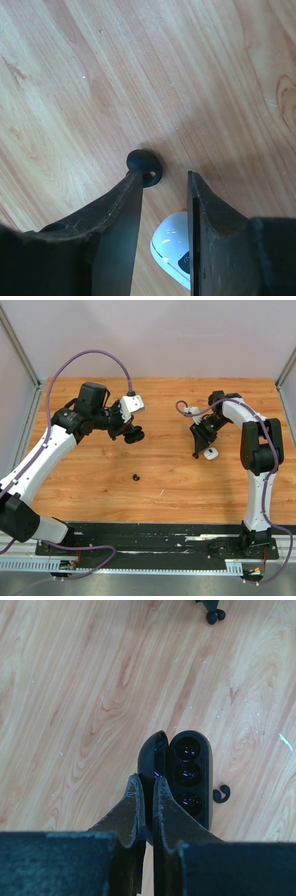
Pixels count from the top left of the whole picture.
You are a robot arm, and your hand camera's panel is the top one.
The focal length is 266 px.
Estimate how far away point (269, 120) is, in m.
0.12
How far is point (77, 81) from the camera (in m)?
0.17
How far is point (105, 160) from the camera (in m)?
0.18
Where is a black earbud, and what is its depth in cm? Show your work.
Location: (144, 166)
Opposite edges: (131, 152), (159, 181)
Span in the image = √((159 − 131)² + (181 − 152)²) = 40 px
Real span ≈ 2.5 cm
Depth = focal length × real span ÷ span in the image = 266 × 2.5 ÷ 40 = 16.6 cm
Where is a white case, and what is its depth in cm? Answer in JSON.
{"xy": [174, 246], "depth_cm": 15.4}
